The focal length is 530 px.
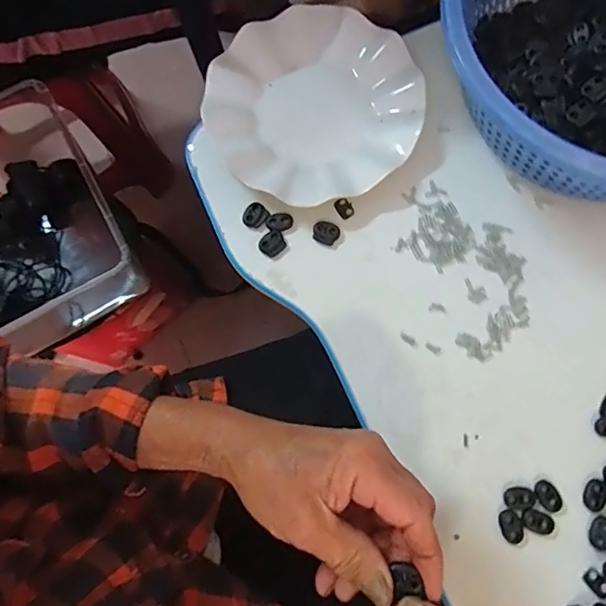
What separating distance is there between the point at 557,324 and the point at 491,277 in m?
0.061

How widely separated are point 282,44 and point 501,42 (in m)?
0.191

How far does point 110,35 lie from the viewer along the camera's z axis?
2.366 ft

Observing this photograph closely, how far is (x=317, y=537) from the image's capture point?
0.280 metres

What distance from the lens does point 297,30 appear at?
0.470 meters

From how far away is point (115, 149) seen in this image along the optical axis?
1057 millimetres

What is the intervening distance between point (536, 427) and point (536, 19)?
34.3cm

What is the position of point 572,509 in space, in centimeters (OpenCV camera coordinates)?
(18.7, 14.3, 36.5)

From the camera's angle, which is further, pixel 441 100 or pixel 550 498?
pixel 441 100

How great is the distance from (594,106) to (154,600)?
0.456m

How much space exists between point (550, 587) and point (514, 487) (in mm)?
65

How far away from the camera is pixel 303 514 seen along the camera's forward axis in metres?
0.281

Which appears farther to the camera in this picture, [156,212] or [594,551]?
[156,212]

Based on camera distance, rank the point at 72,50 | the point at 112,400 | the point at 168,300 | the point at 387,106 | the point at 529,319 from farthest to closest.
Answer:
the point at 168,300
the point at 72,50
the point at 387,106
the point at 529,319
the point at 112,400

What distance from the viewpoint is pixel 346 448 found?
0.938 ft

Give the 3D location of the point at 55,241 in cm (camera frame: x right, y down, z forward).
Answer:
(-36.5, -9.3, 81.6)

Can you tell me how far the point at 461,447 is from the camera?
0.384 meters

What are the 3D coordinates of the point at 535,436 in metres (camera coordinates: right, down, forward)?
(0.169, 0.096, 0.379)

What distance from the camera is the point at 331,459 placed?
28.3cm

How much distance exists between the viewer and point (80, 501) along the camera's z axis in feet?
1.296

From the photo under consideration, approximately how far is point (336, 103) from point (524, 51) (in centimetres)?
16.1

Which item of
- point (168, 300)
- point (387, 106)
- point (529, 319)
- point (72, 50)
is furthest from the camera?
point (168, 300)

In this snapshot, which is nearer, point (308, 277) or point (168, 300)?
point (308, 277)
